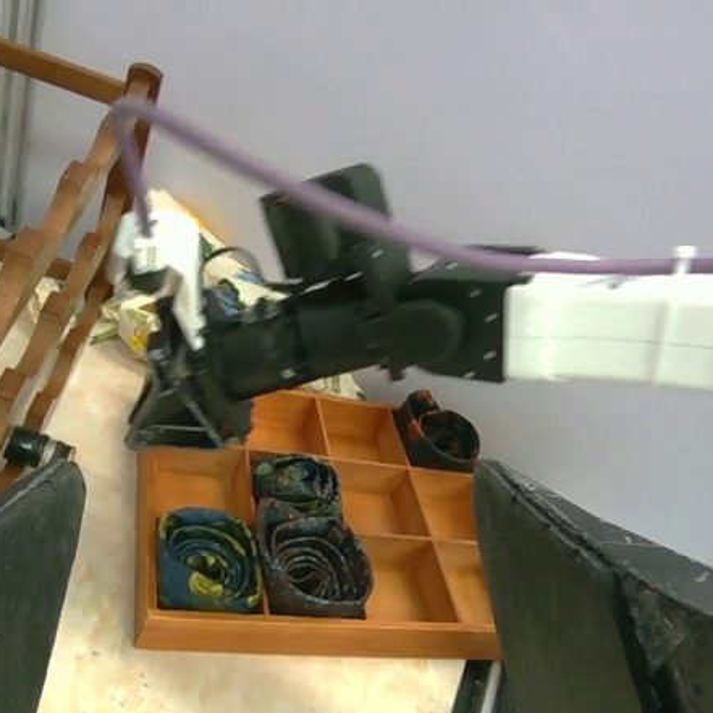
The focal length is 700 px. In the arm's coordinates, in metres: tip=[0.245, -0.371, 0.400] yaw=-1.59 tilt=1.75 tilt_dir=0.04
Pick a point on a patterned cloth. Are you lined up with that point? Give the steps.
Patterned cloth: at (209, 553)
Going straight down, the gripper lands: below the picture
Gap right in the picture ≈ 0.044 m
Gap up in the picture ≈ 0.231 m
Picture right, in the arm's axes = (cos(yaw), sin(yaw)) = (cos(-1.59), sin(-1.59)) = (-0.019, -1.000)
Picture up, in the arm's axes = (-sin(yaw), cos(yaw)) = (1.000, -0.019)
Move = gap right × picture right + gap up × picture up = 0.044 × (-0.019, -1.000) + 0.231 × (1.000, -0.019) = (0.230, -0.048) m
New position = tip + move = (0.245, -0.371) + (0.230, -0.048) = (0.475, -0.419) m
Distance to move = √(0.230² + (-0.048)²) = 0.235 m
Lined up (within 0.02 m)? 0.235 ≥ 0.02, so no
